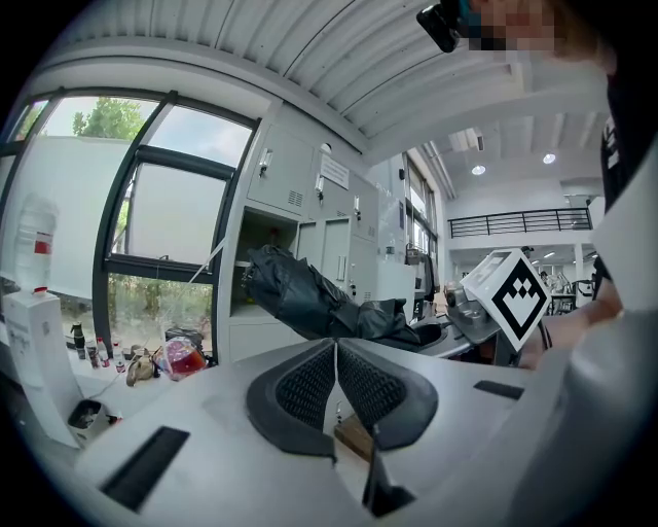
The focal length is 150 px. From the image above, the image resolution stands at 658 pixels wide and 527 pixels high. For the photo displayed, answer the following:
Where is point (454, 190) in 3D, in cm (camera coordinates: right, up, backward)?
(500.1, 291.2, -498.0)

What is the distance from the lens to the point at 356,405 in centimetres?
7.5

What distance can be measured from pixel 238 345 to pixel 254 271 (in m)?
0.519

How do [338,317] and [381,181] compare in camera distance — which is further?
[381,181]

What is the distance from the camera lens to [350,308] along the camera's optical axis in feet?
0.529

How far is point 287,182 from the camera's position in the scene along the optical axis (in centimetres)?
64.6

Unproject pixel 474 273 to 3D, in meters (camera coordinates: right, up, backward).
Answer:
(0.172, -0.013, -0.147)

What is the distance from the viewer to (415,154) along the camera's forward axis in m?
3.833

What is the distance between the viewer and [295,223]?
2.307 feet

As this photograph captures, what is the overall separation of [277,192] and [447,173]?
260.58 inches

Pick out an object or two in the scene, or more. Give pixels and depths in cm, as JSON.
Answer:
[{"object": "umbrella", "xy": [308, 299], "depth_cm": 15.1}]

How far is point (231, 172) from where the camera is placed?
105.8 cm

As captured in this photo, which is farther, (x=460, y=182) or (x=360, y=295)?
(x=460, y=182)

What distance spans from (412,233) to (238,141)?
12.356 ft

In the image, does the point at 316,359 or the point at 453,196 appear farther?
the point at 453,196

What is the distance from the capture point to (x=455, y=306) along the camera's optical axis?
146 mm

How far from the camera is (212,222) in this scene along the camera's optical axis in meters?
1.050
